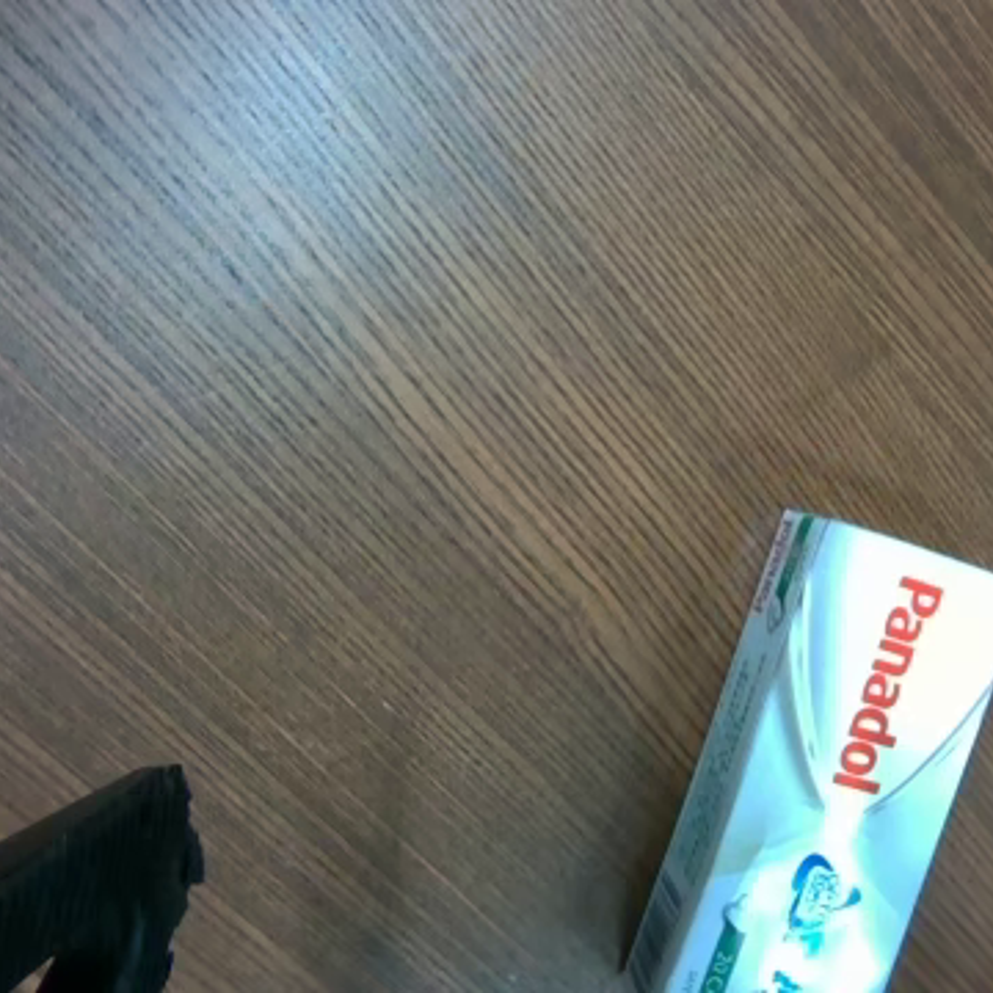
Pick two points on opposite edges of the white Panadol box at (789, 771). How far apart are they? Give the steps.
Physical size ≈ 5.4 cm
Edges: (707, 743), (941, 824)
Size in pixels = sqrt((941 - 707)^2 + (824 - 743)^2) = 248 px
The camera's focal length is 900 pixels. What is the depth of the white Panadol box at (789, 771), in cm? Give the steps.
Depth = focal length * physical size / size in pixels = 900 * 5.4 / 248 = 19.6 cm
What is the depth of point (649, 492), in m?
0.203
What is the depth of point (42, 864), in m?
0.072
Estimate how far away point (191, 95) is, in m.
0.180
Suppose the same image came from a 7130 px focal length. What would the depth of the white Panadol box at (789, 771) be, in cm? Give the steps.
Depth = focal length * physical size / size in pixels = 7130 * 5.4 / 248 = 155.2 cm
